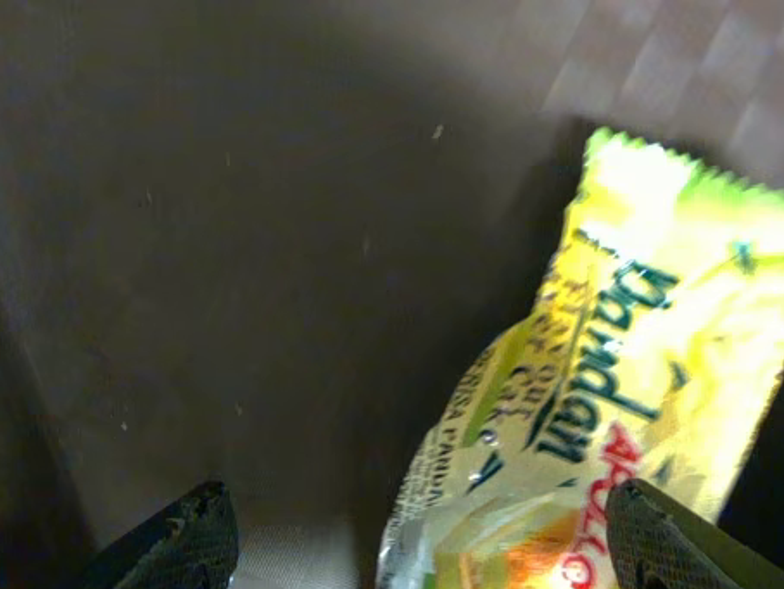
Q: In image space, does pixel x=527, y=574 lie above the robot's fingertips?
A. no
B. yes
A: A
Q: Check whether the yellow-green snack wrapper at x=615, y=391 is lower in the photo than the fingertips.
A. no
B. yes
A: A
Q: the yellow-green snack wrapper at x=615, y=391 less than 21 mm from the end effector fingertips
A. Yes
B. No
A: B
